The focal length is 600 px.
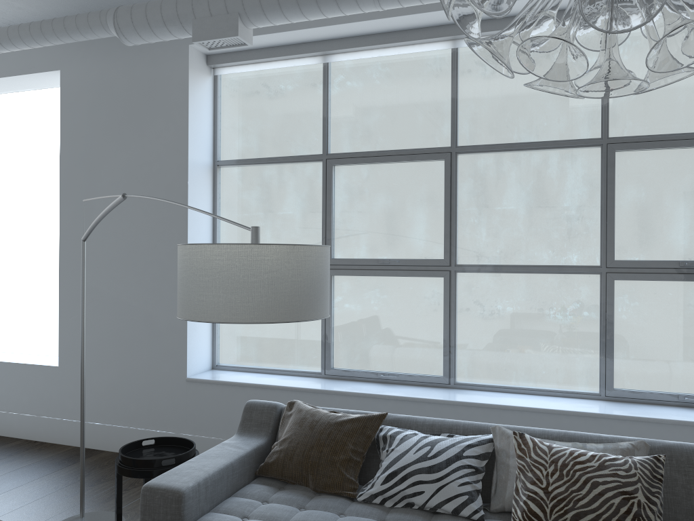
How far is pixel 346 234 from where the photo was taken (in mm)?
17702

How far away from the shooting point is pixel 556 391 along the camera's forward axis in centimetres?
371

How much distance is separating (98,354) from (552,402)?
3217 mm

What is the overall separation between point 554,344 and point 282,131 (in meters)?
11.4

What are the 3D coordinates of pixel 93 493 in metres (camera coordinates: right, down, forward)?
(-1.54, 1.41, 3.65)

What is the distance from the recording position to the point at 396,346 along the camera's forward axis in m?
18.6

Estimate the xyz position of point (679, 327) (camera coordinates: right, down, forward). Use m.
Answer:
(11.35, 2.28, 20.52)

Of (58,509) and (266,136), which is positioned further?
(266,136)

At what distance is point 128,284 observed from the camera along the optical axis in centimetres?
440

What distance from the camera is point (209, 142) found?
4.48 meters

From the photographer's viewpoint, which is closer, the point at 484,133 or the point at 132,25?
the point at 132,25

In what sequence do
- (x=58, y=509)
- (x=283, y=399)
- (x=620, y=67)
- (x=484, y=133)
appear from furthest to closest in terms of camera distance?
1. (x=484, y=133)
2. (x=283, y=399)
3. (x=58, y=509)
4. (x=620, y=67)

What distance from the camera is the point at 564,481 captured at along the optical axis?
2.23 metres

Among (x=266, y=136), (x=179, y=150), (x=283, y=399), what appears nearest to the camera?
(x=283, y=399)

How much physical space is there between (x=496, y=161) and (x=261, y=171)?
308 inches

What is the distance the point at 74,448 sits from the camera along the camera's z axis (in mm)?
4517

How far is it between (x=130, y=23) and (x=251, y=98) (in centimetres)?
1370

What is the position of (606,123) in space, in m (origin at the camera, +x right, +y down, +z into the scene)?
(1.56, -0.82, 3.61)

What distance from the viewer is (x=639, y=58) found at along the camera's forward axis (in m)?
20.7

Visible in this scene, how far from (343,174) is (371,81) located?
3.35m

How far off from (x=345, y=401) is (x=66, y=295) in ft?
7.76

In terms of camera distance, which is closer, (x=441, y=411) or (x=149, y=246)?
(x=441, y=411)

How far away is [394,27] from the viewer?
12.8 feet
